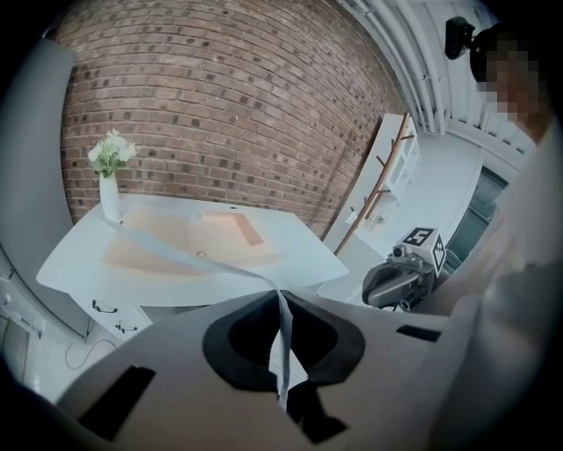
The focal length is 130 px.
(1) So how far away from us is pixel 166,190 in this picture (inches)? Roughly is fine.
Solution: Maybe 23in.
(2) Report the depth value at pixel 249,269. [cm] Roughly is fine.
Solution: I'd say 42cm.
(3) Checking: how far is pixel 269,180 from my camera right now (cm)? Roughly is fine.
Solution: About 83cm.
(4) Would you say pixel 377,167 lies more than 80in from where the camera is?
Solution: No
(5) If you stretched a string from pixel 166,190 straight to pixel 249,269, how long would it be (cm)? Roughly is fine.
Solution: That's roughly 64cm.
